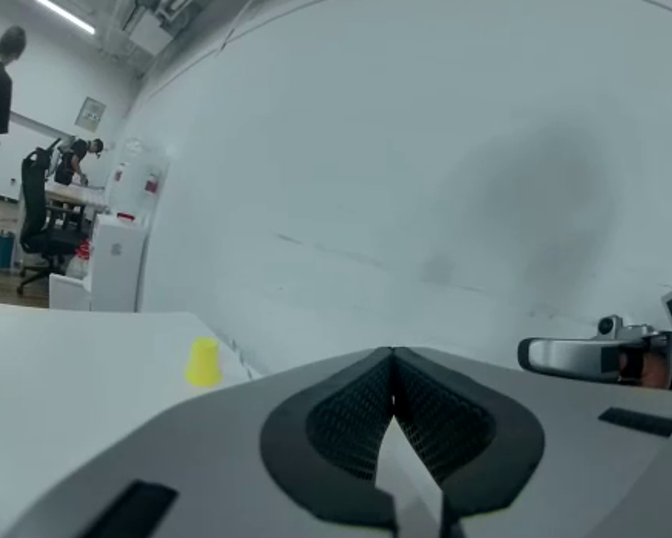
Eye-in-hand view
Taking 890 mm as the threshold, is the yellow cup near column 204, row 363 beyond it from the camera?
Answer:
no
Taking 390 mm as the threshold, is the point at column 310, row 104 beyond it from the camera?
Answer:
yes
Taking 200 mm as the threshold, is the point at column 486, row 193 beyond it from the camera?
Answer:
yes
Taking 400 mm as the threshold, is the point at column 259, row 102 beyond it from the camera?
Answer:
yes
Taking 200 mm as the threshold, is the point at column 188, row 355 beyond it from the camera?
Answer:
yes
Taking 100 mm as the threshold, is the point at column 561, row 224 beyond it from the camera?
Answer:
yes
